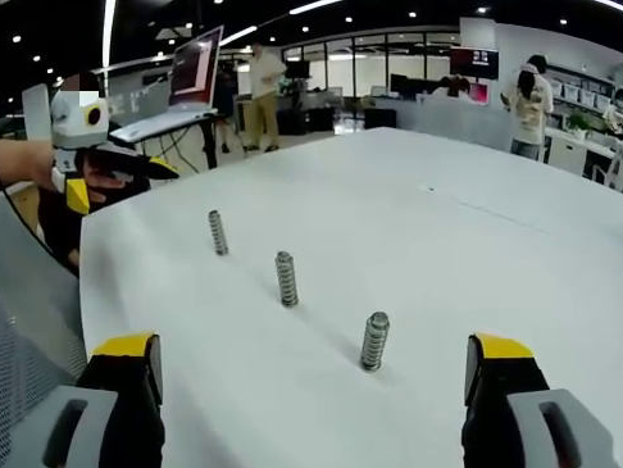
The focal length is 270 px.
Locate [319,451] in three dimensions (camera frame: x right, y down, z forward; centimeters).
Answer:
(0.6, 13.9, 13.2)

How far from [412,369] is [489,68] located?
3.617 metres

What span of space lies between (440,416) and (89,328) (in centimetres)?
33.9

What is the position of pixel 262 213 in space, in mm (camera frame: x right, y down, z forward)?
(-79, -33, 430)

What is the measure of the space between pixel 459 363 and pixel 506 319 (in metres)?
0.079

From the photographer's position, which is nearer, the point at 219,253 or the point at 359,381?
the point at 359,381

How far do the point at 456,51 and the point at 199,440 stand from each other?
3.917 metres

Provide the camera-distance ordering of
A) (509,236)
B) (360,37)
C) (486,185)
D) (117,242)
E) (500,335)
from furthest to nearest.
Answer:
(360,37)
(486,185)
(117,242)
(509,236)
(500,335)

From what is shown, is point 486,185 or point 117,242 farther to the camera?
point 486,185

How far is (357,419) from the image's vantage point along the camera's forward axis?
0.151m

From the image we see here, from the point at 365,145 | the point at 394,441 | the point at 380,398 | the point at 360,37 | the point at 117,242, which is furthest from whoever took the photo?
the point at 360,37

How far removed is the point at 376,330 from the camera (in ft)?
0.539

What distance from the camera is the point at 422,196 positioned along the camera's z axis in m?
0.462

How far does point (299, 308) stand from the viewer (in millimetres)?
251

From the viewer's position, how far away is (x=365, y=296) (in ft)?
0.848

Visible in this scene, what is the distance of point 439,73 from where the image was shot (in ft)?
14.726

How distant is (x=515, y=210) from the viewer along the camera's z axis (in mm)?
399

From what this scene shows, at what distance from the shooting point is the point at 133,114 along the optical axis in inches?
162.30

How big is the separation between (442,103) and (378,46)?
528.1cm

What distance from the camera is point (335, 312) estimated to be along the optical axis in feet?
0.802

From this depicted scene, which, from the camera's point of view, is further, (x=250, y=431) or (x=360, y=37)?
(x=360, y=37)

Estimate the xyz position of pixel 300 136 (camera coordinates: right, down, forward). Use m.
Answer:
(-0.197, -1.807, 4.822)

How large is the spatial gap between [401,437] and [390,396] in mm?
35
